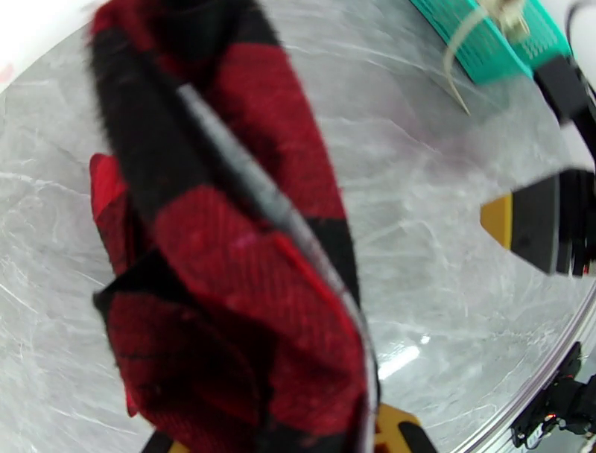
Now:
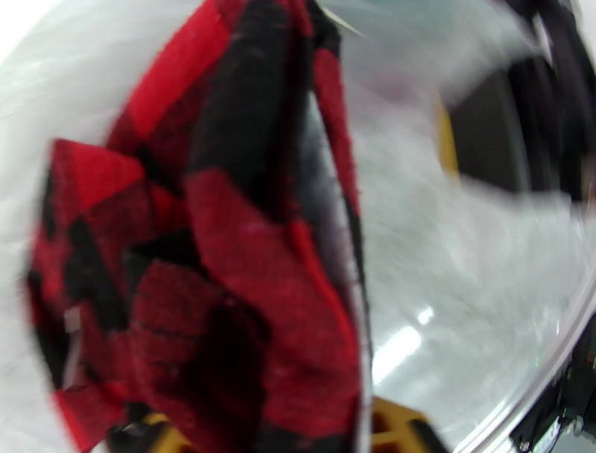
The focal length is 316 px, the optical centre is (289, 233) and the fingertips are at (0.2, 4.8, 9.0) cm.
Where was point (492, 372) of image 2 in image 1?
[488, 389]
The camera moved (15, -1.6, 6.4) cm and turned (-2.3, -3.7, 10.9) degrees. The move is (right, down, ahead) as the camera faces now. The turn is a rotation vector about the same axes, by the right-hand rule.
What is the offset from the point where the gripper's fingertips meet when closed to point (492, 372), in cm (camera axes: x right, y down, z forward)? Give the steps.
In image 1: (488, 389)
Lens distortion: too large to triangulate
Depth by eye ≈ 21.1 cm
Right of the camera ≈ 18.1 cm
Down from the camera ≈ 12.3 cm
From the fingertips = (right, down, depth) - fingertips = (18.1, 12.3, 21.1) - (0.2, 4.8, 9.0) = (17.9, 7.5, 12.1) cm
If I closed now, would that point be between the fingertips? no
